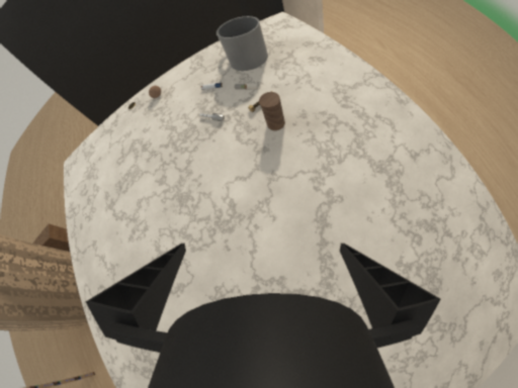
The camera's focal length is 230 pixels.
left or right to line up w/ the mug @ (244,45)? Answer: left
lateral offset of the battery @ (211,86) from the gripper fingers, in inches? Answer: left: 3.7 in
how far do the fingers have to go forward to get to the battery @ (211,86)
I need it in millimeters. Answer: approx. 325 mm
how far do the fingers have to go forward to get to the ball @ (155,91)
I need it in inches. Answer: approx. 13.7 in
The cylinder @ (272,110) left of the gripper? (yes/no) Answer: no
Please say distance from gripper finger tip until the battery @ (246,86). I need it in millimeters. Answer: approx. 337 mm
